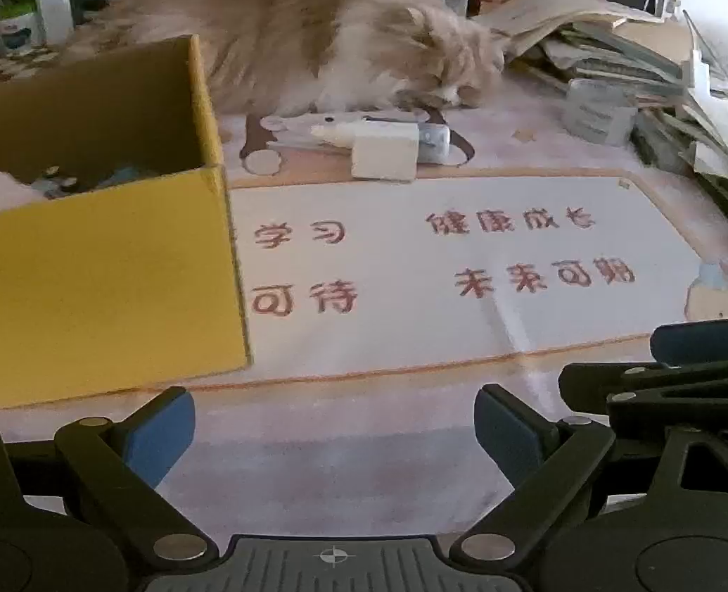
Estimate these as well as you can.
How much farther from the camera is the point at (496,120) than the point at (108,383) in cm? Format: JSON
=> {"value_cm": 27.1}
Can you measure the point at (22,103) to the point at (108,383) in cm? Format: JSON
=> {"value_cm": 23.1}
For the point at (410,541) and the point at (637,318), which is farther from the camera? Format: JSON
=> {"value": "point at (637,318)"}
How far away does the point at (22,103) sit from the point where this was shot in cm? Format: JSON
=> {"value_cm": 30.6}
